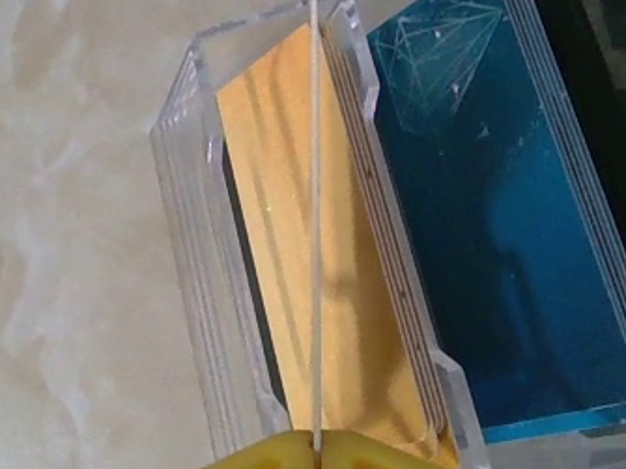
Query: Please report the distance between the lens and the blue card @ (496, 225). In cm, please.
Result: 14.0 cm
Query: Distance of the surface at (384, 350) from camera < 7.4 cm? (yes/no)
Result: no
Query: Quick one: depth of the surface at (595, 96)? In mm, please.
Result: 143 mm
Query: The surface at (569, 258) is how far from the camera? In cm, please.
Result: 13.1 cm
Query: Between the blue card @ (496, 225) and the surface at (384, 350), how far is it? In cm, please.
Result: 3.2 cm
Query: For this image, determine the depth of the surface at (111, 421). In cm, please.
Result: 17.9 cm
